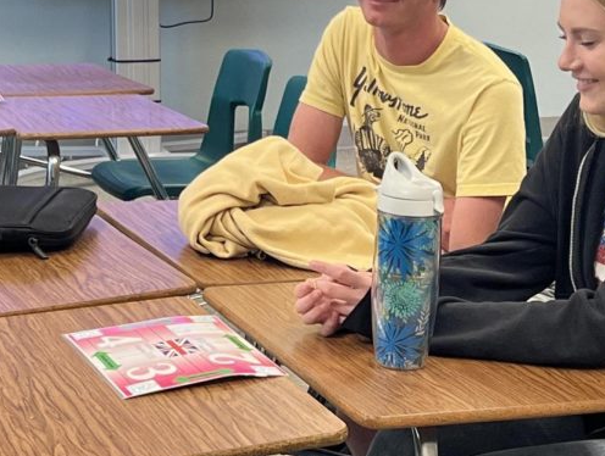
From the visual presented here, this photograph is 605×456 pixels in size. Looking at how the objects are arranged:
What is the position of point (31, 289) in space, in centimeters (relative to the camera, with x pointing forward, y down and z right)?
(201, 9, -38)

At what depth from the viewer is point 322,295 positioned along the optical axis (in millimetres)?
1769

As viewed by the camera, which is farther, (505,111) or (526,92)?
(526,92)

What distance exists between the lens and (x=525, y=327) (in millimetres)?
1710

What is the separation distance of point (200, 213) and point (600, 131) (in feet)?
2.02

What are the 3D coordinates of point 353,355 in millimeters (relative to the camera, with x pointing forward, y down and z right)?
(1727, 149, 59)

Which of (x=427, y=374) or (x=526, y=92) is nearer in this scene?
(x=427, y=374)

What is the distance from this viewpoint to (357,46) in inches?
104

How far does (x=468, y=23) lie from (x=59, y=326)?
484cm

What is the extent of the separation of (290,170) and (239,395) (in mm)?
665

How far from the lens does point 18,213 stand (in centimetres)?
225

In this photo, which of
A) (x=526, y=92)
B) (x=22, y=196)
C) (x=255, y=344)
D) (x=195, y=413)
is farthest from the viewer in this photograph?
(x=526, y=92)

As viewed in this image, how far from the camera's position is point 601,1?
69.9 inches

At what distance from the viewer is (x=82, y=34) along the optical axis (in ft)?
19.4

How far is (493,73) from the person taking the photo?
2.47m

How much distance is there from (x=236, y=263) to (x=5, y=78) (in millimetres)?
2190

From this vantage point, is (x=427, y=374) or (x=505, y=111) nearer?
(x=427, y=374)

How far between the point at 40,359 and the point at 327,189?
633 mm

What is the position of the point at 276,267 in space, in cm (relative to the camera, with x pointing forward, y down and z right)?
(212, 6, -4)

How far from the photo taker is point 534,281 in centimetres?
204

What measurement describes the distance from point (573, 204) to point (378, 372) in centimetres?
46

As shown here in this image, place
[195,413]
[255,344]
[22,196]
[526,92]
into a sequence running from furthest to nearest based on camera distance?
[526,92] → [22,196] → [255,344] → [195,413]

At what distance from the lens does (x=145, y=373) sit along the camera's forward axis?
163cm
